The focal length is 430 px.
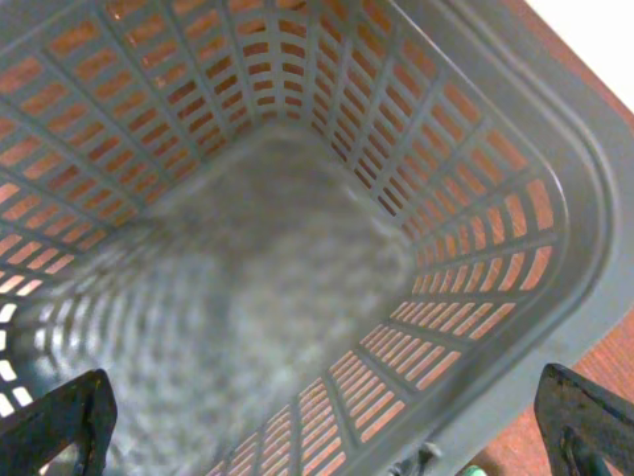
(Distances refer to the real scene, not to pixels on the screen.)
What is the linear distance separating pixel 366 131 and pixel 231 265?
0.605 feet

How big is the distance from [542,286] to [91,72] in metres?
0.280

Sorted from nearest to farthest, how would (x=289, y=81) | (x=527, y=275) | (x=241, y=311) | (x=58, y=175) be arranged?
(x=527, y=275) < (x=58, y=175) < (x=289, y=81) < (x=241, y=311)

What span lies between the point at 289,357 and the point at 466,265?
19.0 centimetres

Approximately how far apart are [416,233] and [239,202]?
17.8cm

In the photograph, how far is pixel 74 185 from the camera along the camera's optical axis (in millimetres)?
335

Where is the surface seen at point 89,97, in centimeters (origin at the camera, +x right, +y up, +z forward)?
(-14.5, 8.9, 27.5)

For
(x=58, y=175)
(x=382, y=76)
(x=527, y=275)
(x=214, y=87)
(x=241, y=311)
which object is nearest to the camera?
(x=527, y=275)

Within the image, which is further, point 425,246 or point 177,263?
point 177,263

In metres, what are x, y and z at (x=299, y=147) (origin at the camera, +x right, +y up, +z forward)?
(-0.018, 0.094, 0.448)

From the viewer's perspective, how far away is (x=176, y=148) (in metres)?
0.386

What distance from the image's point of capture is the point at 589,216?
0.599 feet

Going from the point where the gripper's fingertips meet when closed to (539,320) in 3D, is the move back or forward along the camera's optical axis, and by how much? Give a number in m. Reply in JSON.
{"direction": "forward", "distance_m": 0.081}

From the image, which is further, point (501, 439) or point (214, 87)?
point (501, 439)

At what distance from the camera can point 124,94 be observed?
0.959 ft

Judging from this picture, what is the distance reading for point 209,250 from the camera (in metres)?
0.427

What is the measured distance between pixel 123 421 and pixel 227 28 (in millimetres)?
350

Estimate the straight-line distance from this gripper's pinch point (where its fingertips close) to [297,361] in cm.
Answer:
32.2

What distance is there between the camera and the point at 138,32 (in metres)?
0.265

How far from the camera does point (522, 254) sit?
24.5 centimetres

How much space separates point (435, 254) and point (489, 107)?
185 mm

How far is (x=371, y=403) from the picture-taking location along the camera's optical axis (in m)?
0.231

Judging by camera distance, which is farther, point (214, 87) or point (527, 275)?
point (214, 87)

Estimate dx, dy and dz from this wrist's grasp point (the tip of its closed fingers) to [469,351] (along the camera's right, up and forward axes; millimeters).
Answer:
(67, -17, 96)

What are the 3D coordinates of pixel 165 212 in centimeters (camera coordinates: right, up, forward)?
(-15.1, 2.6, 43.3)

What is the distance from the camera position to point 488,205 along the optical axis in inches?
10.64

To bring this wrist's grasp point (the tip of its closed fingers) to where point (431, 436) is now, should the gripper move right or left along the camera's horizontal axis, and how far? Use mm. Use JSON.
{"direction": "right", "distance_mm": 42}
